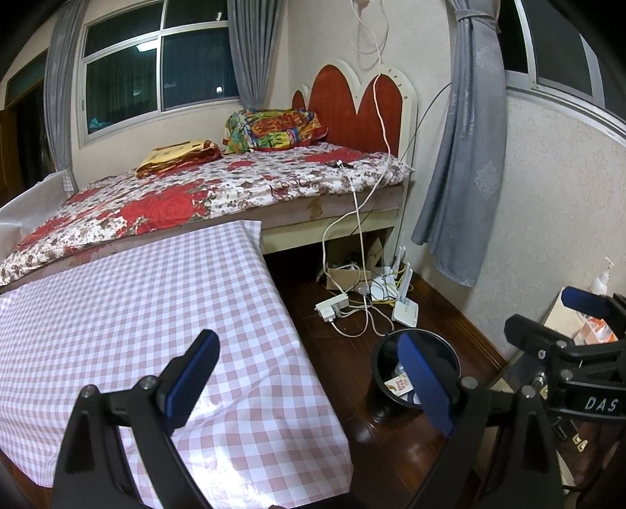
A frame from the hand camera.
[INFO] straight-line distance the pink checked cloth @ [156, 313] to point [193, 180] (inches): 24.5
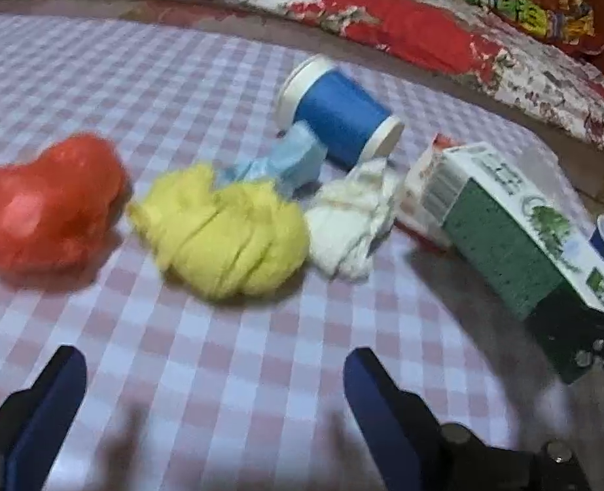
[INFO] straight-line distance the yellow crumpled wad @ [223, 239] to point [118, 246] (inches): 2.9
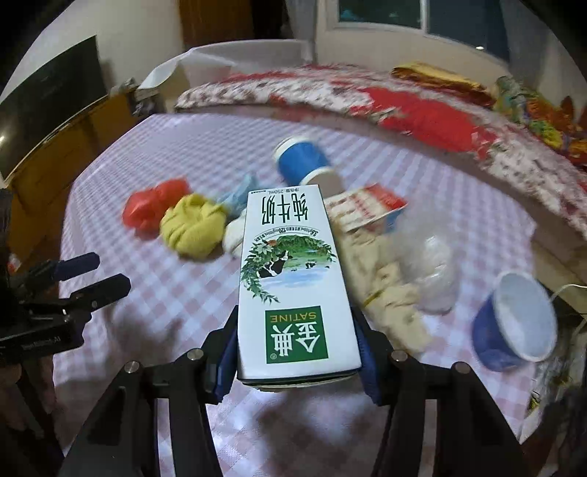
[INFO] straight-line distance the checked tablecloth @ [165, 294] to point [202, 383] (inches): 6.7
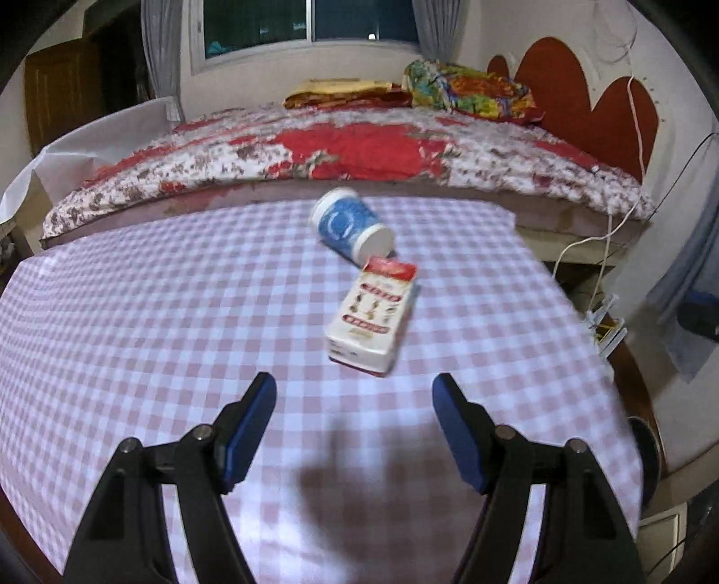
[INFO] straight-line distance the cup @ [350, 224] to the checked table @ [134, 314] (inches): 11.3
